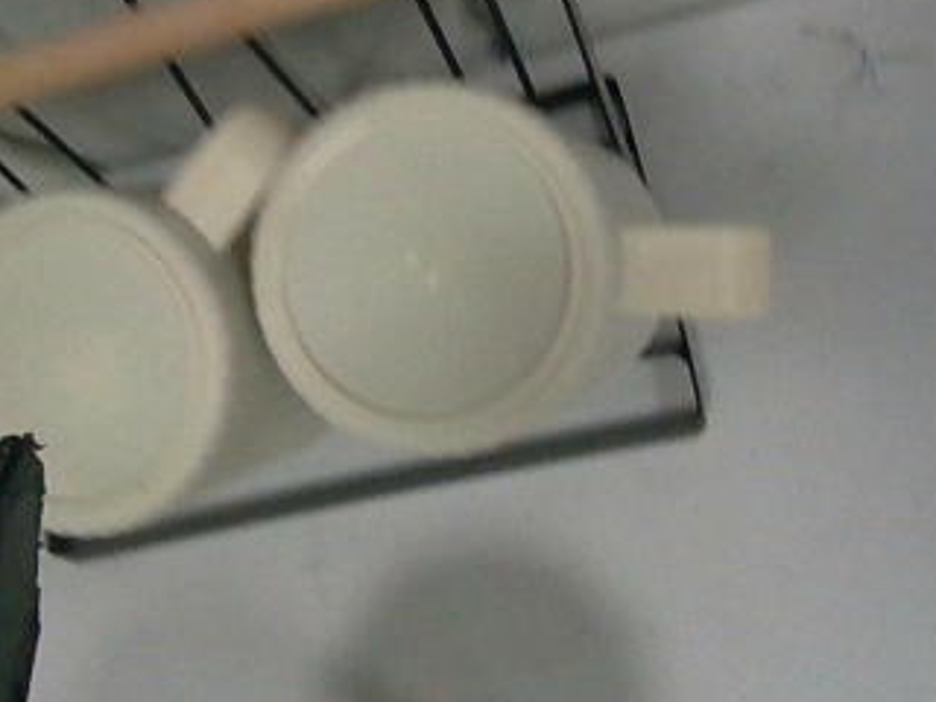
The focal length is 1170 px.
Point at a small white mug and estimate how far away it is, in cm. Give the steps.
Location: (466, 267)
Edges: (416, 86), (571, 398)
Size in pixels = sqrt((571 - 416)^2 + (398 - 86)^2) = 348 px
Physical size: about 6.6 cm
Depth = focal length * physical size / size in pixels = 1170 * 6.6 / 348 = 22.2 cm
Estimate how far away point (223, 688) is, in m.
0.361
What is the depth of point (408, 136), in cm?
22.8
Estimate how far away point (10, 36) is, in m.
0.331
